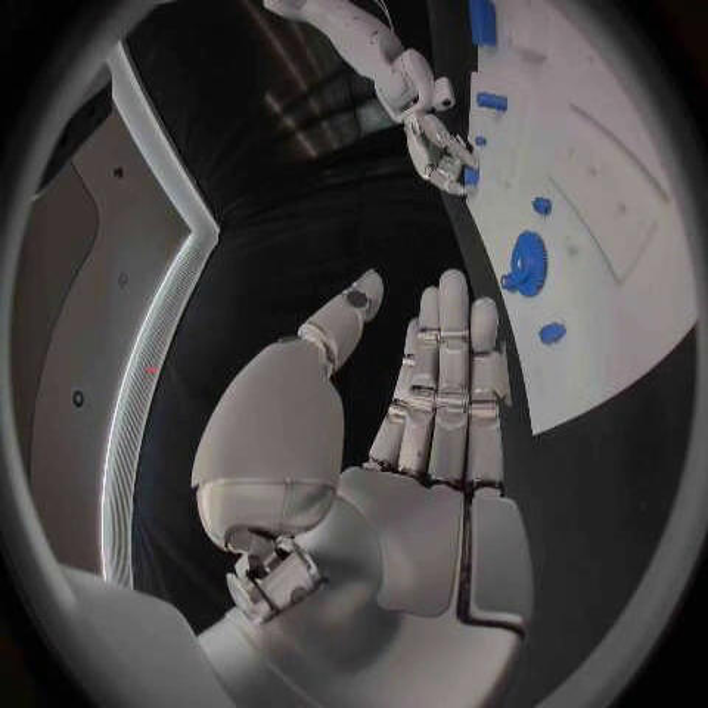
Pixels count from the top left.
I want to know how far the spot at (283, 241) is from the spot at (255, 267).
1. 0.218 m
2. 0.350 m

1

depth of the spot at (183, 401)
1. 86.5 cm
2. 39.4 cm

1

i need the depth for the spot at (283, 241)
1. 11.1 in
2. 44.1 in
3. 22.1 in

2

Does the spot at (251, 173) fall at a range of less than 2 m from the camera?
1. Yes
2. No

1

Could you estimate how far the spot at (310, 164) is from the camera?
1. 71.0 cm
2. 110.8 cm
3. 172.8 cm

2

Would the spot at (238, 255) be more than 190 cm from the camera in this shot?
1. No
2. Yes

1

